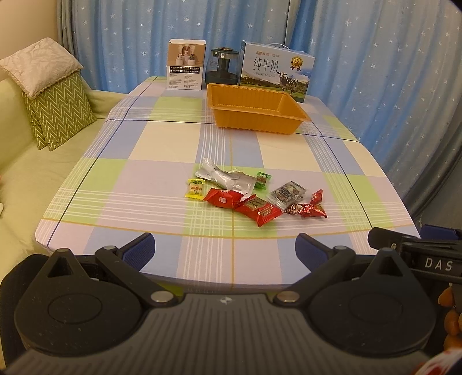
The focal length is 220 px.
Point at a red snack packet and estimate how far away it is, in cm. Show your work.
Location: (254, 207)
Endpoints: (244, 200), (272, 219)
Size in pixels = sqrt((272 - 244)^2 + (219 - 200)^2) = 34 px
Physical size: about 5.5 cm
Depth = focal length * physical size / size in pixels = 220 * 5.5 / 34 = 35.6 cm
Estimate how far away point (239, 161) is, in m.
0.467
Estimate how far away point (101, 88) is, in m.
1.240
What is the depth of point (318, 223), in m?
0.361
